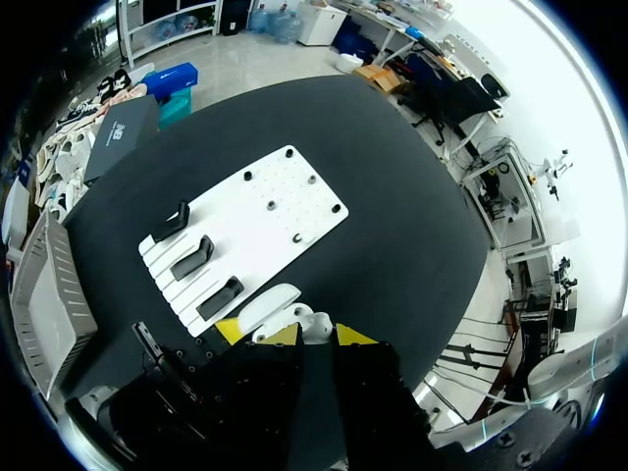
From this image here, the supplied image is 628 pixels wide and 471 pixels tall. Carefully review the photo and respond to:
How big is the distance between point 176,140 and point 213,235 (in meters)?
0.208

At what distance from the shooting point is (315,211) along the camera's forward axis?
0.312 meters

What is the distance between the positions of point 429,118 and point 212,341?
248.5 centimetres

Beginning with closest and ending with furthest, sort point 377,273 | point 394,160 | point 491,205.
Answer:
point 377,273 → point 394,160 → point 491,205

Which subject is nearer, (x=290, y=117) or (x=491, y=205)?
(x=290, y=117)

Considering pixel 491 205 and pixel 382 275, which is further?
pixel 491 205

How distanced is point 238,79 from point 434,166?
1733mm

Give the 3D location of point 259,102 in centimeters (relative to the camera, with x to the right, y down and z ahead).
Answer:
(-12.0, -29.5, 33.7)

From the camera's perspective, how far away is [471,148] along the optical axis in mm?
2056

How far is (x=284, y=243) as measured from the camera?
0.287 meters

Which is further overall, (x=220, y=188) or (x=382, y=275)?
(x=382, y=275)

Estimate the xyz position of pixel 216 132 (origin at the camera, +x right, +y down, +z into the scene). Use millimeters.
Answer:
(-181, -203, 296)

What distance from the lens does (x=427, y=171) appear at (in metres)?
0.442

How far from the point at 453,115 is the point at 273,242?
204.8 cm

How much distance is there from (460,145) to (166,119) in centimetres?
271.5

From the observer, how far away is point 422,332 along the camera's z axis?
1.114ft

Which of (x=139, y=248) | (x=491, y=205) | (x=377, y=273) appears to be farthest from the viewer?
(x=491, y=205)

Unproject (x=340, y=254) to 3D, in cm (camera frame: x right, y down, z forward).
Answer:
(3.4, 1.3, 31.8)

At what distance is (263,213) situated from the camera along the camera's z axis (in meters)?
0.285

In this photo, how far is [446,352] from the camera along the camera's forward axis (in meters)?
1.225

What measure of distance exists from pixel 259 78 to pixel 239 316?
1.952 meters

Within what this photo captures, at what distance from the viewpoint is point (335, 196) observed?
32.8 centimetres

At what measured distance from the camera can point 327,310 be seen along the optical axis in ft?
0.966
